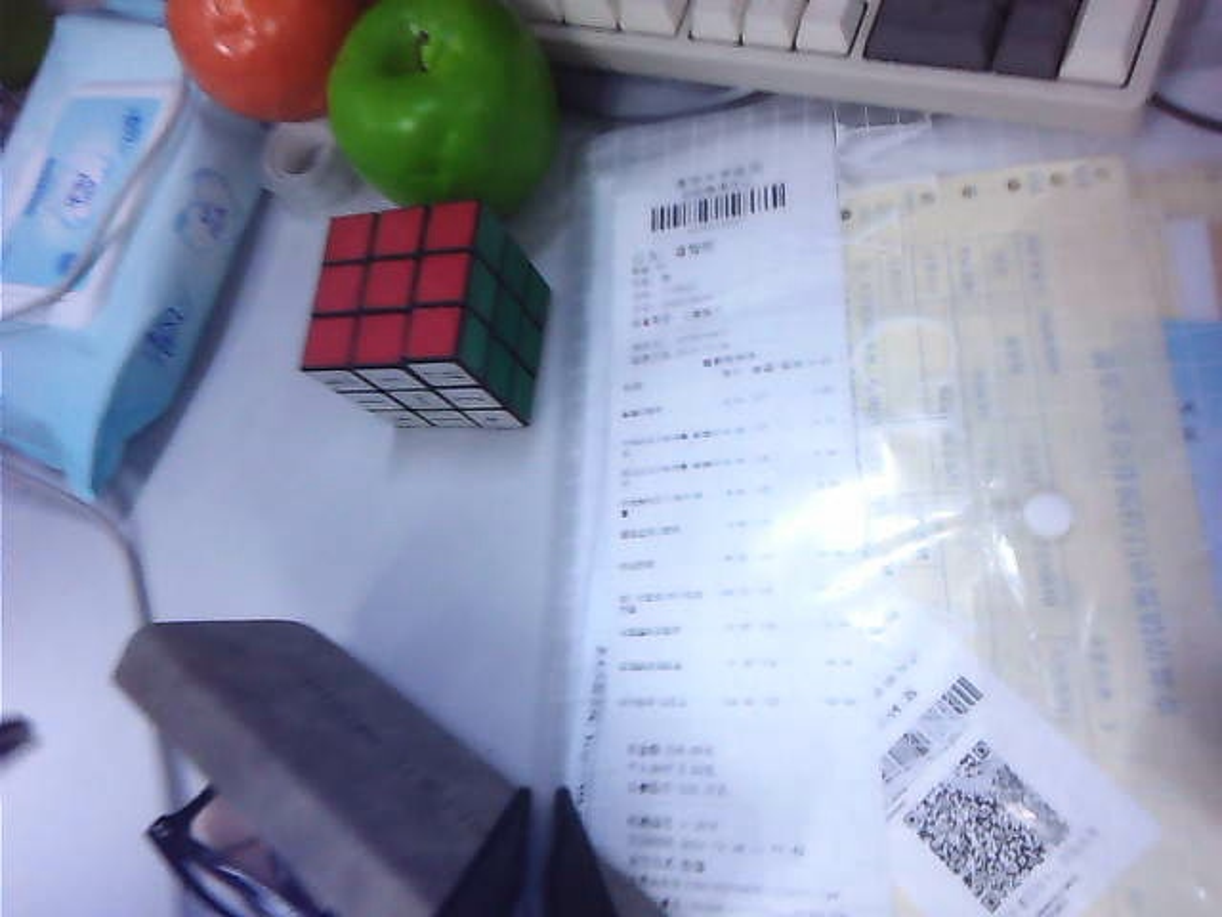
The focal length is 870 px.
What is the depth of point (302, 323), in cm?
36.4
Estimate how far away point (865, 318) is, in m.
0.274
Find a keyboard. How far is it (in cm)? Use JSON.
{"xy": [1037, 62], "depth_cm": 25.8}
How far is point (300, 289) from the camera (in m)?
0.370
